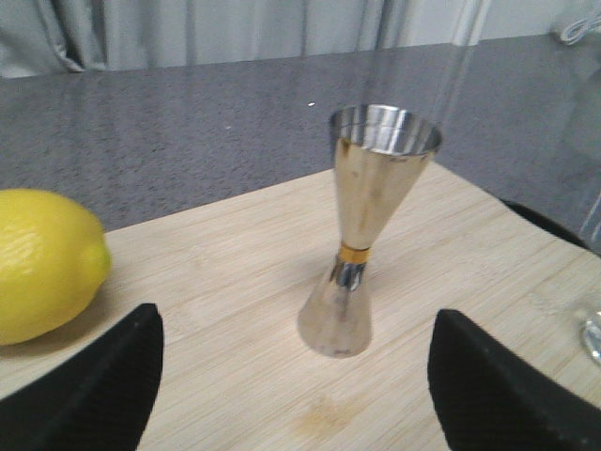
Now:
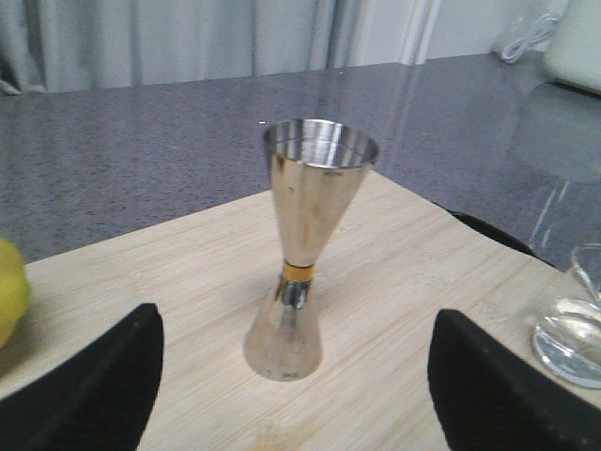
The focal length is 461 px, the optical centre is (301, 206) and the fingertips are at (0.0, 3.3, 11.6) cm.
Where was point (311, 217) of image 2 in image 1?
[371, 202]
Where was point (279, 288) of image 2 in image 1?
[334, 269]
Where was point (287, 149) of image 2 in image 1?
[352, 134]
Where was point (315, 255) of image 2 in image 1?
[372, 239]
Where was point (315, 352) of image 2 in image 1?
[366, 332]
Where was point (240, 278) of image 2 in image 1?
[294, 257]
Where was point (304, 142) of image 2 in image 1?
[367, 127]
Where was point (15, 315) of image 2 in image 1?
[98, 280]
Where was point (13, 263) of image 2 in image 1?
[96, 233]
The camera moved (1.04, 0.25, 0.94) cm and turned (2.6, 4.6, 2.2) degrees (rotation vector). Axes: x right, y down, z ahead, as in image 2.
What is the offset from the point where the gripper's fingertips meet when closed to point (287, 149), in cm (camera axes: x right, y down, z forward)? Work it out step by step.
Same point in image 1: (352, 134)
Lens distortion: small
Corrected for the turn = (352, 134) rotated by (-2.6, -4.6, -2.2) degrees = (312, 154)
Shift in x = 312 - 287 = 25 px
Pixels from centre = 312 - 301 = 11 px
Depth = (focal length × move right - pixels from centre × move ahead) / shift = (461 × 1.04 - 11 × 0.94) / 25 = (479.44 - 10.34) / 25 = 469.1 / 25 = 18.8 cm
Right of the camera = (x - centre x) × depth / focal length = (287 - 301) × 18.8 / 461 = -0.6 cm
Down from the camera = (y - centre y) × depth / focal length = (149 - 206) × 18.8 / 461 = -2.3 cm
From the fingertips = (right, down, depth) - fingertips = (-0.6, -2.3, 18.8) - (0.0, 3.3, 11.6) = (-0.6, -5.6, 7.2) cm
If I closed now, would that point be between the fingertips? no
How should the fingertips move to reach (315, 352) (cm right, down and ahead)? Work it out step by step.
Same point in image 1: (366, 332)
Lens distortion: small
Corrected for the turn = (366, 332) rotated by (-2.6, -4.6, -2.2) degrees = (334, 352)
Shift in x = 334 - 315 = 19 px
Pixels from centre = 334 - 301 = 33 px
Depth = (focal length × move right - pixels from centre × move ahead) / shift = (461 × 1.04 - 33 × 0.94) / 19 = (479.44 - 31.02) / 19 = 448.42 / 19 = 23.6 cm
Right of the camera = (x - centre x) × depth / focal length = (315 - 301) × 23.6 / 461 = 0.7 cm
Down from the camera = (y - centre y) × depth / focal length = (352 - 206) × 23.6 / 461 = 7.5 cm
From the fingertips = (right, down, depth) - fingertips = (0.7, 7.5, 23.6) - (0.0, 3.3, 11.6) = (0.7, 4.2, 12.0) cm
If I closed now, would that point be between the fingertips? no
